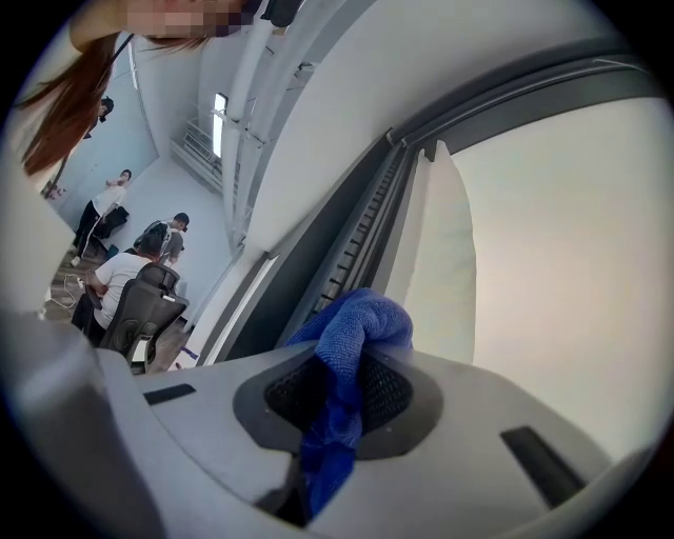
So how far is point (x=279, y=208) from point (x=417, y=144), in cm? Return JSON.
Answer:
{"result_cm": 82.2}
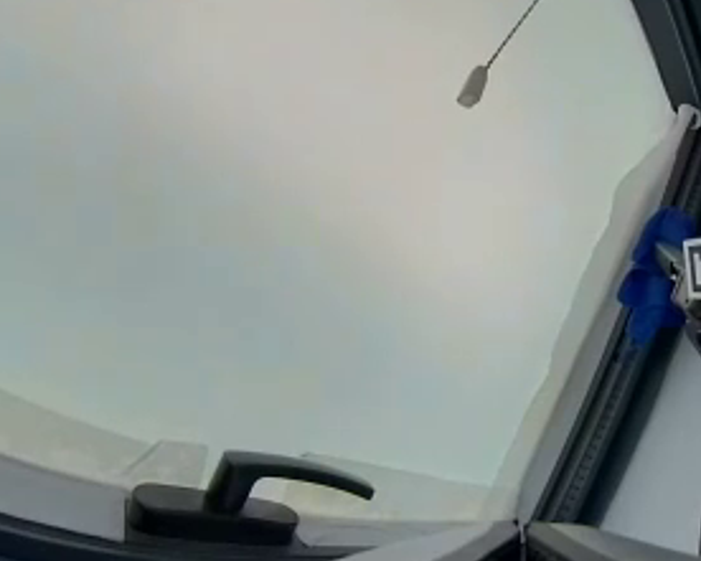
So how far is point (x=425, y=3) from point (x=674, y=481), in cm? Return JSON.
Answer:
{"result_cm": 58.0}
